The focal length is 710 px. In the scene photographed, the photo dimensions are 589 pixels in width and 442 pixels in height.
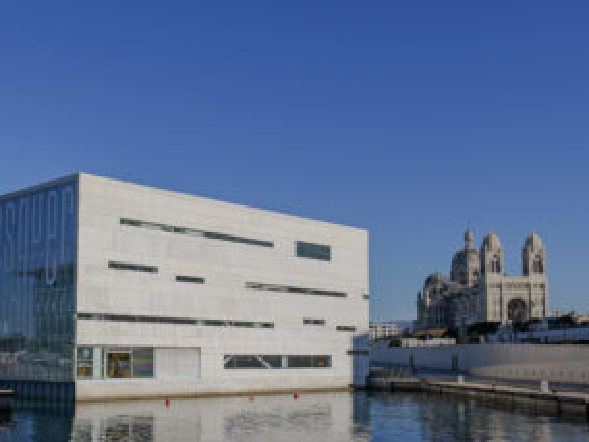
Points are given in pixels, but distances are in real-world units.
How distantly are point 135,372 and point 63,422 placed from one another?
17.5 metres

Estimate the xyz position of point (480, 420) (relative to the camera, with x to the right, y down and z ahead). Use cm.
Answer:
(1363, 1490, 5392)

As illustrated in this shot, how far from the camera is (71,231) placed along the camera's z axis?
6252 centimetres

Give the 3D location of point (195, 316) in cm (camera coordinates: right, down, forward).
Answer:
(-1008, 971, 7081)

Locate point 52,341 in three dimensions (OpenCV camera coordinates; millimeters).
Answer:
(-22168, 11023, 62355)

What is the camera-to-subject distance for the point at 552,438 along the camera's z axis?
43.2 meters

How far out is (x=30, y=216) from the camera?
66193 mm

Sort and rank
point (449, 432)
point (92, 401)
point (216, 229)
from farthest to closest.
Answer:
point (216, 229) > point (92, 401) > point (449, 432)

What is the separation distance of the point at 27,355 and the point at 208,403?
1795cm

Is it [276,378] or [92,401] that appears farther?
[276,378]

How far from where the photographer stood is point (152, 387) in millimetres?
66088

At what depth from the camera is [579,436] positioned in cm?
4445

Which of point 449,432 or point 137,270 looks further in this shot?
point 137,270

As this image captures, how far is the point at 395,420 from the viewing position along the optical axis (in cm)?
5400

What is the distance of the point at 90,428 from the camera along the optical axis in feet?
144

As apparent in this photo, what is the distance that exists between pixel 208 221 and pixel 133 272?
10956 millimetres

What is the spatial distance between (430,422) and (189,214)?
32.0m

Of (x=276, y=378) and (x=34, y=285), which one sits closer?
(x=34, y=285)

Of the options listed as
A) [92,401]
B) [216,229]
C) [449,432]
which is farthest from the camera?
[216,229]

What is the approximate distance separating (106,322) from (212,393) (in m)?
14.3

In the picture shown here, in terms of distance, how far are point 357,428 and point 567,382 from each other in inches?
1581

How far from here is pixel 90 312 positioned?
61745mm

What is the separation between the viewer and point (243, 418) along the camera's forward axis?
5207cm
